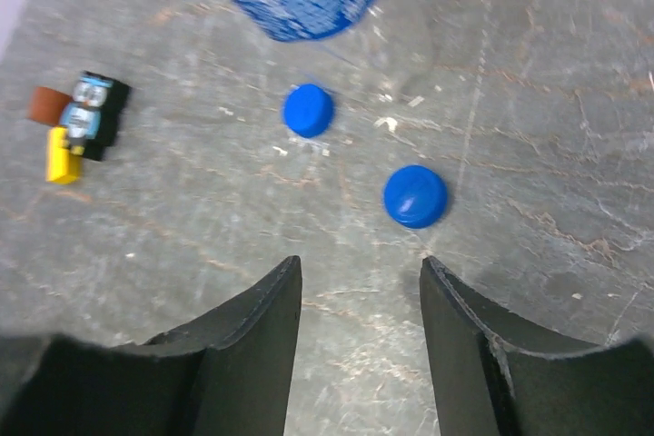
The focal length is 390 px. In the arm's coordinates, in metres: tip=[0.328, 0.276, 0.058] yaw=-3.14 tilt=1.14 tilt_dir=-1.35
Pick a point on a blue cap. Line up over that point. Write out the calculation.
Blue cap: pixel (416, 191)
Spot straight below the gripper: (406, 272)
Error right in the picture ≈ 0.010 m
Error up in the picture ≈ 0.038 m
Picture right, in the arm's axes = (cos(yaw), sin(yaw)) = (cos(-3.14), sin(-3.14)) = (-1.000, -0.002)
Picture up, in the arm's axes = (-sin(yaw), cos(yaw)) = (0.002, -1.000)
Move = error right · picture right + error up · picture up = 0.010 · (-1.000, -0.002) + 0.038 · (0.002, -1.000) = (-0.010, -0.038) m
Goal = tip + move = (0.328, 0.276) + (-0.010, -0.038) = (0.318, 0.238) m
Distance to move = √((-0.010)² + (-0.038)²) = 0.039 m
Lined up before the move (within 0.02 m)? 0.039 ≥ 0.02, so no
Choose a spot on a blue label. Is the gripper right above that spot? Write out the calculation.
Blue label: pixel (295, 20)
Spot straight below the gripper: (406, 272)
Error right in the picture ≈ -0.014 m
Error up in the picture ≈ 0.089 m
Picture right, in the arm's axes = (cos(yaw), sin(yaw)) = (cos(-3.14), sin(-3.14)) = (-1.000, -0.002)
Picture up, in the arm's axes = (-sin(yaw), cos(yaw)) = (0.002, -1.000)
Move = error right · picture right + error up · picture up = -0.014 · (-1.000, -0.002) + 0.089 · (0.002, -1.000) = (0.014, -0.089) m
Goal = tip + move = (0.328, 0.276) + (0.014, -0.089) = (0.342, 0.187) m
Distance to move = √(0.014² + (-0.089)²) = 0.090 m
Lined up (within 0.02 m)? 0.090 ≥ 0.02, so no
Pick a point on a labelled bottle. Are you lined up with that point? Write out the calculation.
Labelled bottle: pixel (354, 43)
Spot straight below the gripper: (406, 272)
Error right in the picture ≈ -0.029 m
Error up in the picture ≈ 0.136 m
Picture right, in the arm's axes = (cos(yaw), sin(yaw)) = (cos(-3.14), sin(-3.14)) = (-1.000, -0.002)
Picture up, in the arm's axes = (-sin(yaw), cos(yaw)) = (0.002, -1.000)
Move = error right · picture right + error up · picture up = -0.029 · (-1.000, -0.002) + 0.136 · (0.002, -1.000) = (0.029, -0.136) m
Goal = tip + move = (0.328, 0.276) + (0.029, -0.136) = (0.357, 0.140) m
Distance to move = √(0.029² + (-0.136)²) = 0.139 m
Lined up (within 0.02 m)? 0.139 ≥ 0.02, so no
